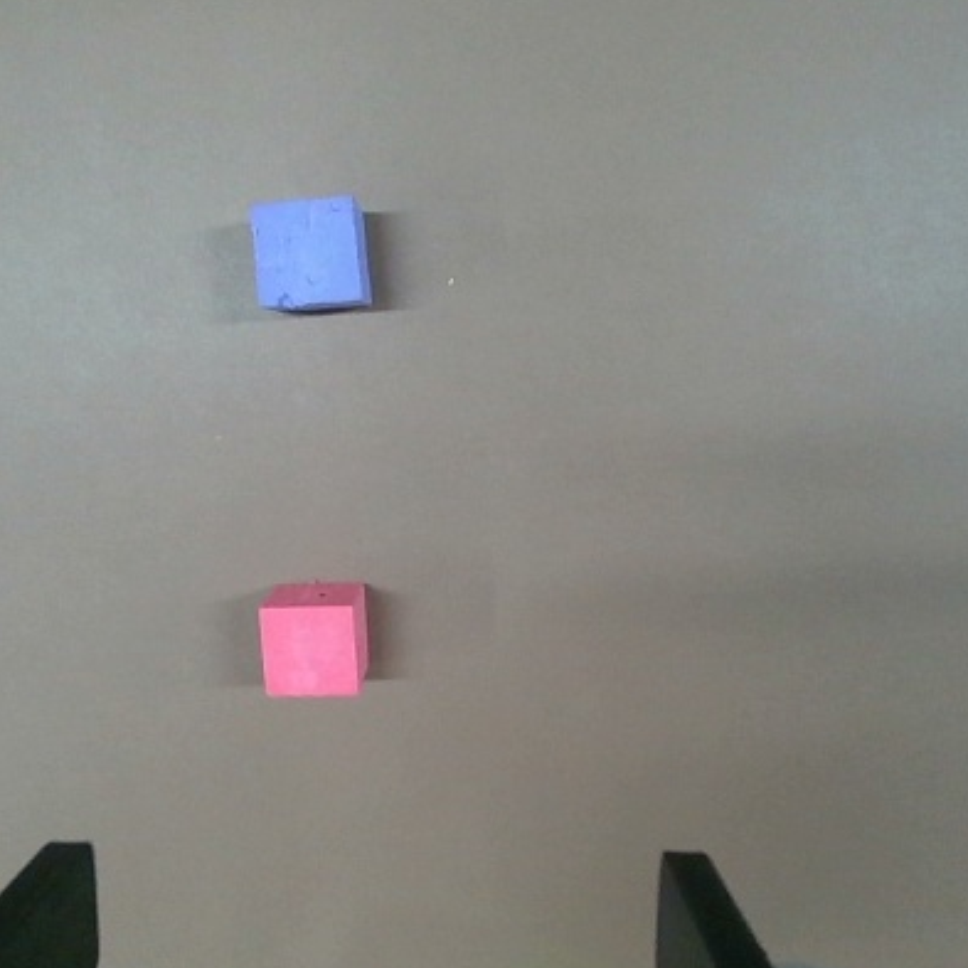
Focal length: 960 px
Q: fingertips to the pinkish-red cube, forward component along the gripper's pointing direction only? Tell me briefly.
A: 17.2 inches forward.
Q: I need to center on the pinkish-red cube. Shift left or right? Tell me briefly.
A: My answer: left.
